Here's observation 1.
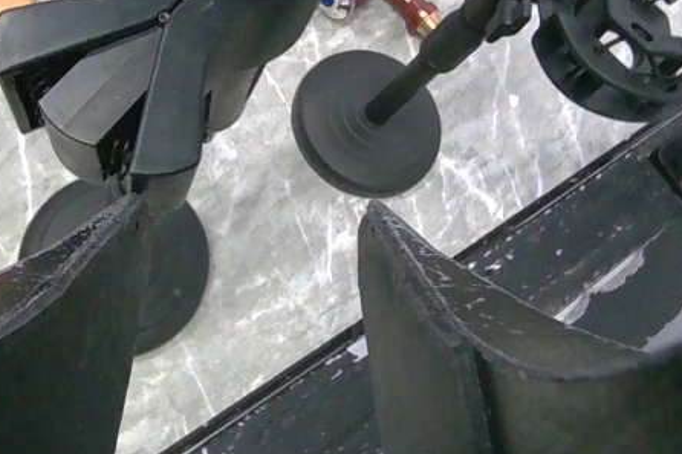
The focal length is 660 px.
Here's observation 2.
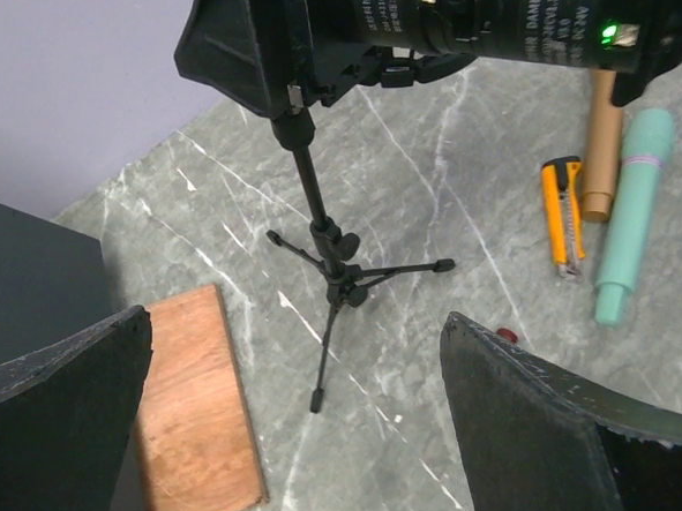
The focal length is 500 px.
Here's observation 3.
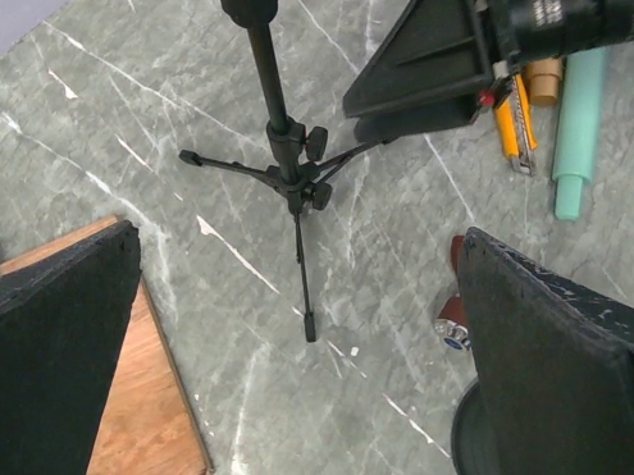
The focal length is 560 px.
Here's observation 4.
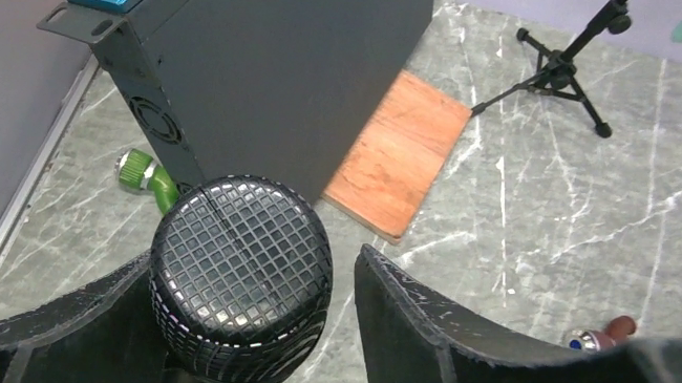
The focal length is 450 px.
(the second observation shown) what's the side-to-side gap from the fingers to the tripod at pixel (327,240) Right: 1.2 cm.
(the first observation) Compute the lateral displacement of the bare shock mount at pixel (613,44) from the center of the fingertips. Right: 15.1 cm.
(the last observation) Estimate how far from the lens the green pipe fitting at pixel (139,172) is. 45.4 cm.
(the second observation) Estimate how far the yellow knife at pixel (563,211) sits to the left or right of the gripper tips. Right: 25.2 cm.
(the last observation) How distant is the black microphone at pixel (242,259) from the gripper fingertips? 4.2 cm.
